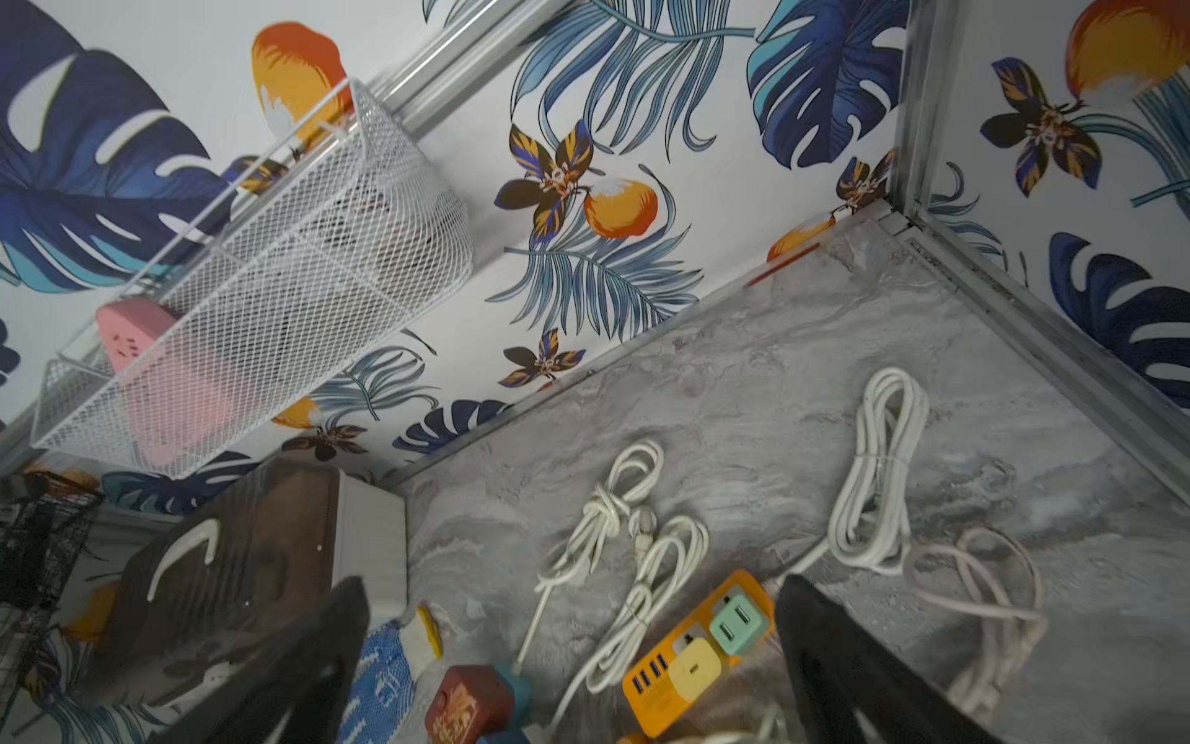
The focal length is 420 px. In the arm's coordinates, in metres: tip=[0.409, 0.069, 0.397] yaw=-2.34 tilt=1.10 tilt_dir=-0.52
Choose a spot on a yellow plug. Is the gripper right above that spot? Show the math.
Yellow plug: at (694, 669)
Where the gripper would land: (760, 643)
Offset right in the picture ≈ -0.057 m
Offset up in the picture ≈ -0.019 m
Picture right, in the arm's axes = (cos(yaw), sin(yaw)) = (cos(-2.34), sin(-2.34)) = (-0.696, -0.718)
Picture up, in the arm's axes = (-sin(yaw), cos(yaw)) = (0.718, -0.696)
Move = offset right × picture right + offset up × picture up = -0.057 × (-0.696, -0.718) + (-0.019) × (0.718, -0.696) = (0.026, 0.054) m
Target = tip + move = (0.409, 0.069) + (0.026, 0.054) = (0.435, 0.123) m
Length of the move = √(0.026² + 0.054²) = 0.060 m
Lined up (within 0.02 m)? 0.060 ≥ 0.02, so no
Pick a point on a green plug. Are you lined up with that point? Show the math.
Green plug: at (737, 624)
Where the gripper would land: (760, 643)
Offset right in the picture ≈ -0.014 m
Offset up in the picture ≈ 0.013 m
Picture right, in the arm's axes = (cos(yaw), sin(yaw)) = (cos(-2.34), sin(-2.34)) = (-0.696, -0.718)
Picture up, in the arm's axes = (-sin(yaw), cos(yaw)) = (0.718, -0.696)
Move = offset right × picture right + offset up × picture up = -0.014 × (-0.696, -0.718) + 0.013 × (0.718, -0.696) = (0.019, 0.001) m
Target = tip + move = (0.409, 0.069) + (0.019, 0.001) = (0.428, 0.070) m
Length of the move = √(0.019² + 0.001²) = 0.019 m
Lined up (within 0.02 m)? 0.019 < 0.02, so yes
